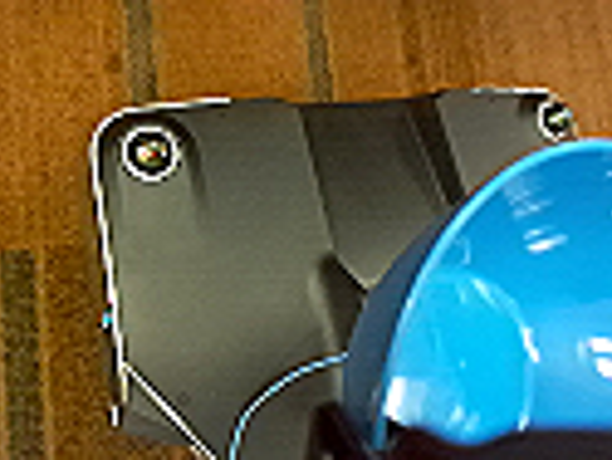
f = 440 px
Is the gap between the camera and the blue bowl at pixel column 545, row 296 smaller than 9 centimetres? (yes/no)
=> No.
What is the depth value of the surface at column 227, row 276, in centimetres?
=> From where the picture was taken, the surface at column 227, row 276 is about 42.9 centimetres away.
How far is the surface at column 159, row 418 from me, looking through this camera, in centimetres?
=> Measured from the camera, the surface at column 159, row 418 is 38.5 centimetres away.
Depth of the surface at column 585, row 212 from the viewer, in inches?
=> The surface at column 585, row 212 is at a depth of 6.6 inches.
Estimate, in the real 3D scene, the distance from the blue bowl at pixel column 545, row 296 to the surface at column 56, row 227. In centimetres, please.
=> The real-world distance between the blue bowl at pixel column 545, row 296 and the surface at column 56, row 227 is approximately 68.3 centimetres.
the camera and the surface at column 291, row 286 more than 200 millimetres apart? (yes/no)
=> Yes.
